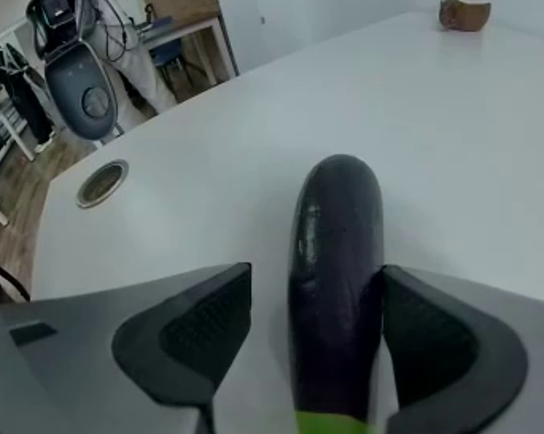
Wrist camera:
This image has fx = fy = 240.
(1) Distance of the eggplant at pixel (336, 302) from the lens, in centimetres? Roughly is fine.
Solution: approx. 10 centimetres
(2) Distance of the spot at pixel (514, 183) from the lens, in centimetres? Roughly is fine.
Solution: approx. 12 centimetres
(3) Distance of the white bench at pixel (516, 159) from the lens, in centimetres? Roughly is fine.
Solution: approx. 13 centimetres
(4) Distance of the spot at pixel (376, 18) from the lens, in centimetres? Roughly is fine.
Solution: approx. 51 centimetres
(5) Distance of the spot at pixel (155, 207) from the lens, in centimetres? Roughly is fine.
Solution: approx. 20 centimetres
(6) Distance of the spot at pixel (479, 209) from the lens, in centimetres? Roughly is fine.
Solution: approx. 12 centimetres
